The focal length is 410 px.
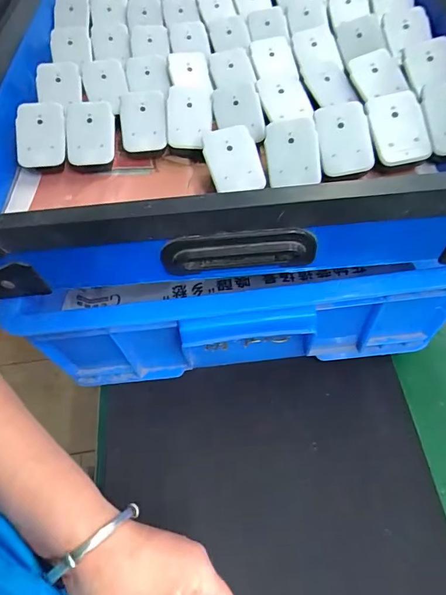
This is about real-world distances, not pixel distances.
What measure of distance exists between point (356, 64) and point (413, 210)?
0.760ft

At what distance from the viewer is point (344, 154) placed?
35.0 cm

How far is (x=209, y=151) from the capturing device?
0.371 m

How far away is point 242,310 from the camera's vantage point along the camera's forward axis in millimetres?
314

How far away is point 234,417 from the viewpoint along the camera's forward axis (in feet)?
1.337

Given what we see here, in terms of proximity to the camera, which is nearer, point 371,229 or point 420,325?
point 371,229

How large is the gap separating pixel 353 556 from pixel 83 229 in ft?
1.109

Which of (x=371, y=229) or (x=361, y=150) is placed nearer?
(x=371, y=229)

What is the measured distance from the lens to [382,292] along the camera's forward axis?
318 mm

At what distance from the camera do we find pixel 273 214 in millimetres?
253

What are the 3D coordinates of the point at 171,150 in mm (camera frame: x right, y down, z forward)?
(-50, -143, 397)

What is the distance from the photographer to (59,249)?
0.277 m

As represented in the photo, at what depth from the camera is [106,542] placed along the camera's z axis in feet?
0.730

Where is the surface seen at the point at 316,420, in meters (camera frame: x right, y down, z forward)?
(0.092, 0.121, 0.401)

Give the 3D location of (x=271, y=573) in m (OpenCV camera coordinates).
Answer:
(0.042, 0.235, 0.345)

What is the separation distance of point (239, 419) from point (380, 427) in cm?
13.8

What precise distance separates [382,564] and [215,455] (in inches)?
6.49

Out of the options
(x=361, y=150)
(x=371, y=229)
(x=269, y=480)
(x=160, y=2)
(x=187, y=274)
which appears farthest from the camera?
(x=160, y=2)

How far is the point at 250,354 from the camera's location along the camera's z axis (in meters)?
0.426

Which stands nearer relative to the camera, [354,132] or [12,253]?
[12,253]

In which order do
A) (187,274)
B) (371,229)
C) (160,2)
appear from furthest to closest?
(160,2)
(187,274)
(371,229)

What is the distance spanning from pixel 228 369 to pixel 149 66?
0.344m

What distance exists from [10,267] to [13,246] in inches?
1.13
